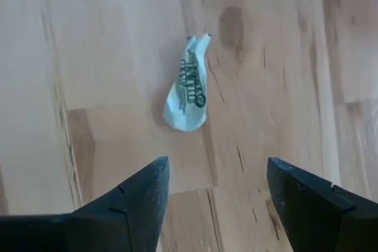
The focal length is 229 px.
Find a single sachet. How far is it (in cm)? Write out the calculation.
Position in the image: (187, 99)
Endpoints: (184, 131), (189, 37)
Size in the image = sqrt((189 - 184)**2 + (131 - 37)**2) = 94 px
Actual size ~ 5.9 cm
Distance = focal length * actual size / size in the image = 229 * 5.9 / 94 = 14.4 cm
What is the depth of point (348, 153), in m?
0.161
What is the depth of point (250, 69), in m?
0.151
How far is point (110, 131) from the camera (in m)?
0.144
